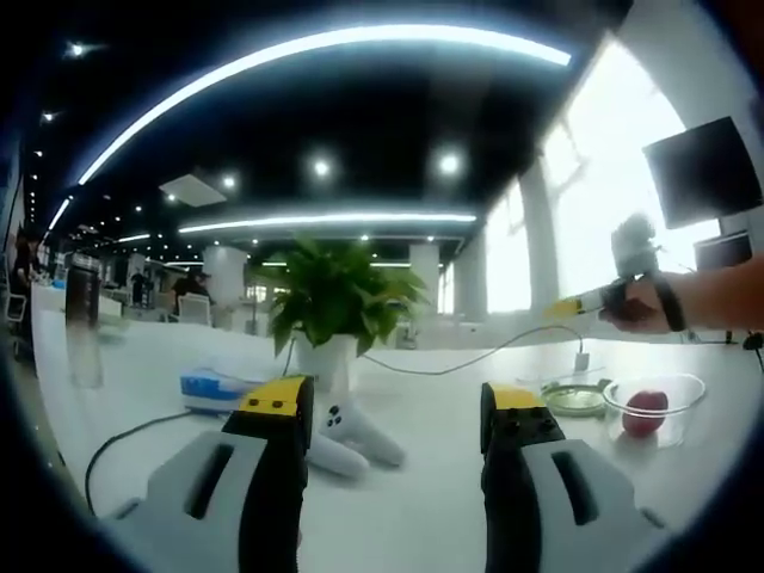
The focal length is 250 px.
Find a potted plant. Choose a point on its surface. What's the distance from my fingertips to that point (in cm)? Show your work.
Where the fingertips would meet: pixel (386, 372), depth ≈ 12.4 cm
Potted plant: pixel (338, 303), depth ≈ 41.3 cm
Forward = object depth - fingertip depth = 41.3 - 12.4 = 28.9 cm
Right of the fingertips ≈ -8.6 cm
Down from the fingertips ≈ -0.3 cm
Distance = sqrt(forward^2 + right^2 + down^2) = sqrt(28.9^2 + (-8.6)^2 + (-0.3)^2) = 30.2 cm
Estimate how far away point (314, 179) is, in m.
3.495
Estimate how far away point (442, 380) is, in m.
0.604
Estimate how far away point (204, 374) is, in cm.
26.1
